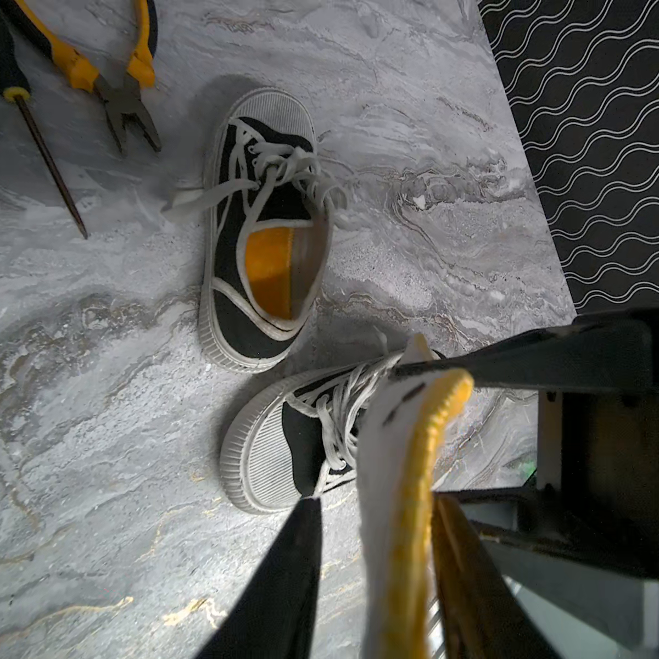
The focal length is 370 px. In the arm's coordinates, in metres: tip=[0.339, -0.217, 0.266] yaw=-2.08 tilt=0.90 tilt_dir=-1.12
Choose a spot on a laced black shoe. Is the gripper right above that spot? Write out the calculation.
Laced black shoe: pixel (283, 444)
Going straight down, the gripper lands at: (379, 519)
Gap right in the picture ≈ 0.058 m, after correcting for the viewing angle (in raw pixels, the point is left of the landing spot)
Gap up in the picture ≈ -0.004 m
Picture right, in the arm's axes = (cos(yaw), sin(yaw)) = (cos(-2.08), sin(-2.08)) = (-0.487, -0.873)
Picture up, in the arm's axes = (-sin(yaw), cos(yaw)) = (0.873, -0.487)
Move = gap right * picture right + gap up * picture up = 0.058 * (-0.487, -0.873) + (-0.004) * (0.873, -0.487) = (-0.032, -0.049) m
Target = tip + move = (0.339, -0.217) + (-0.032, -0.049) = (0.307, -0.266) m
Distance to move = sqrt((-0.032)^2 + (-0.049)^2) = 0.059 m
Lined up (within 0.02 m)? 0.059 >= 0.02, so no
